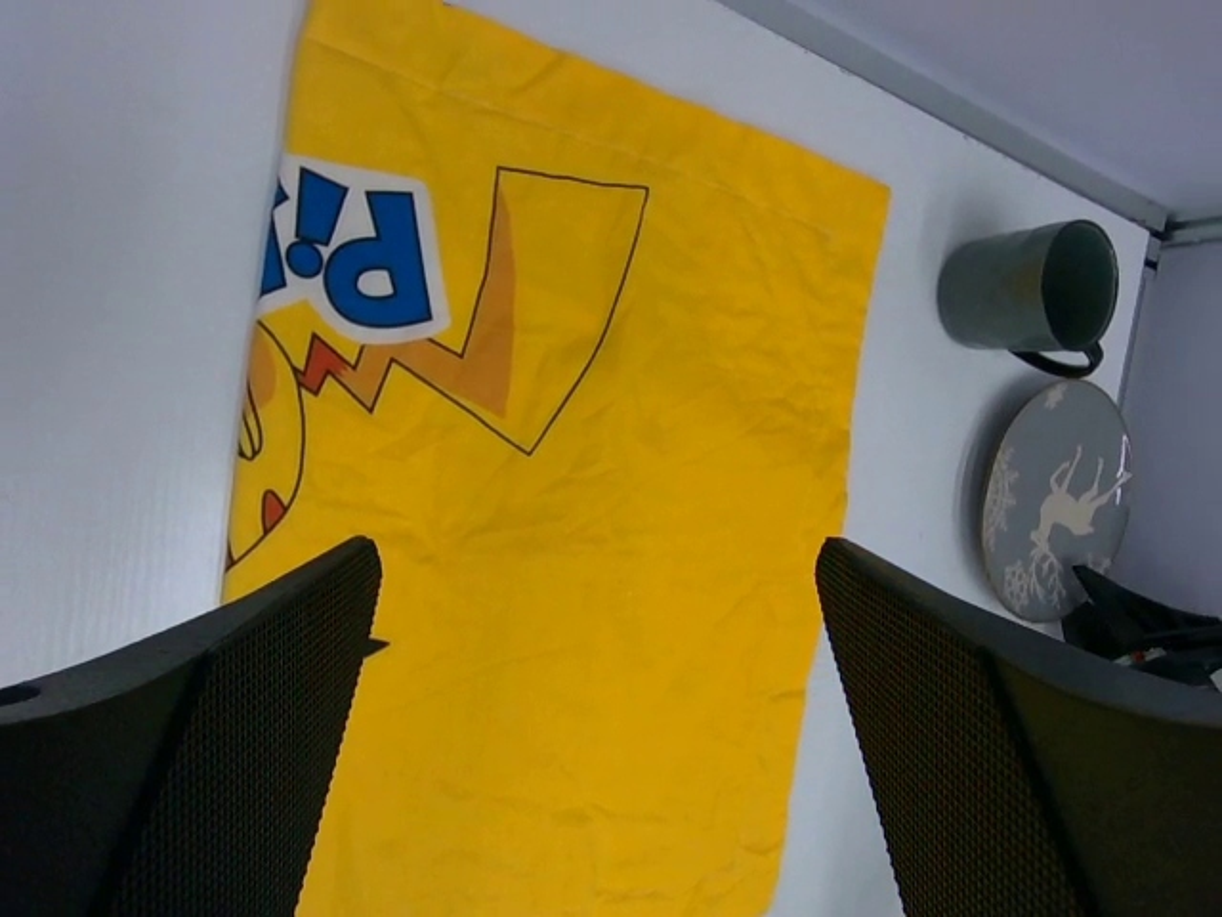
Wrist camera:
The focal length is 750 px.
Which is more close to camera, the plate or the glossy dark handled mug? -> The glossy dark handled mug
Looking at the glossy dark handled mug, how wide is it (inches)? -> 5 inches
